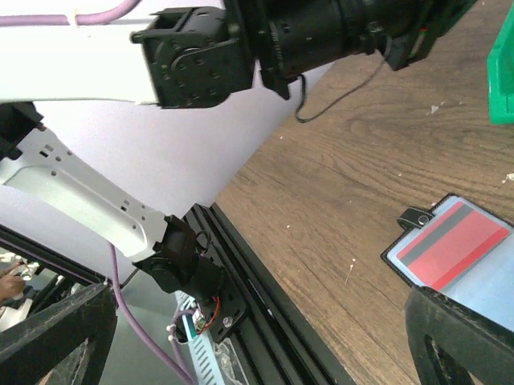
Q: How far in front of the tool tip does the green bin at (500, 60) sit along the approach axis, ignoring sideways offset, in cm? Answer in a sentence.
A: Depth-wise, along the approach, the green bin lies in front of the fingers by 27.6 centimetres.
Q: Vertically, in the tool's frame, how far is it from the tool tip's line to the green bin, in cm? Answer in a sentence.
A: In the tool frame, the up-or-down offset from the tool line to the green bin is 6.0 centimetres up.
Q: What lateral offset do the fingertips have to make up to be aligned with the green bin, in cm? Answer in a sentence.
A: The sideways correction needed to align the end effector with the green bin is 24.5 centimetres right.
